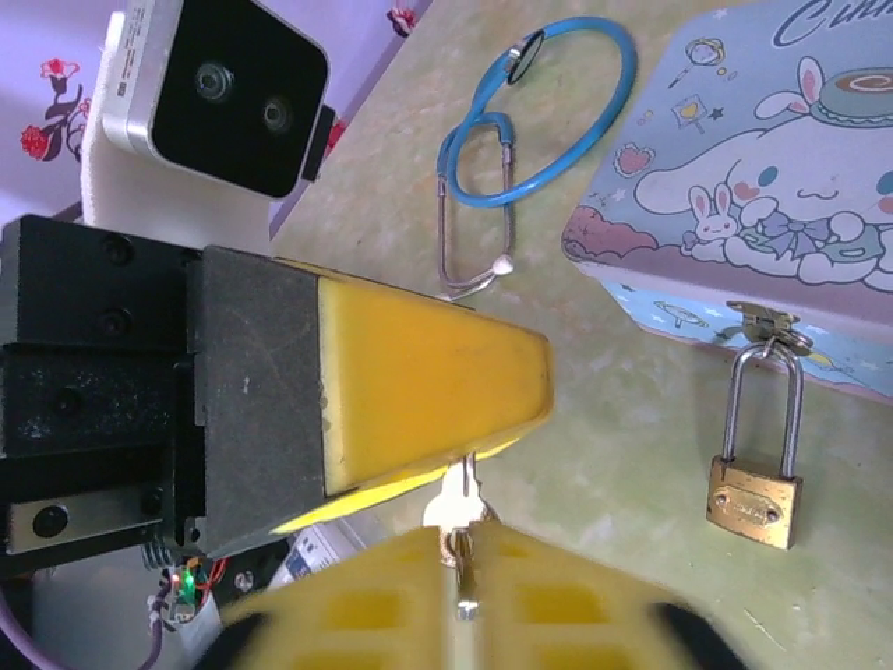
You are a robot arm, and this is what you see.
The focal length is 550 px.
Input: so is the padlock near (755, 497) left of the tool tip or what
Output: No
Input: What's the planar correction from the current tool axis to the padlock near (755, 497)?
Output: Right by 109 mm; down by 64 mm
